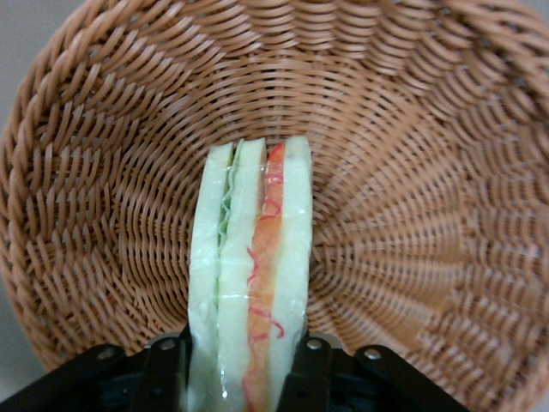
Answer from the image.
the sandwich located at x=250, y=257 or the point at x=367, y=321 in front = The sandwich located at x=250, y=257
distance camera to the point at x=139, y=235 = 21 centimeters
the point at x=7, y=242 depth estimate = 17 centimeters
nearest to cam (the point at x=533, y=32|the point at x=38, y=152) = The point at x=533, y=32
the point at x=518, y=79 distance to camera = 14 centimeters
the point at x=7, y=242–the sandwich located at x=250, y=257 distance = 13 centimeters
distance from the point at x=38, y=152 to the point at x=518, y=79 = 22 centimeters
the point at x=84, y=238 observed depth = 20 centimeters
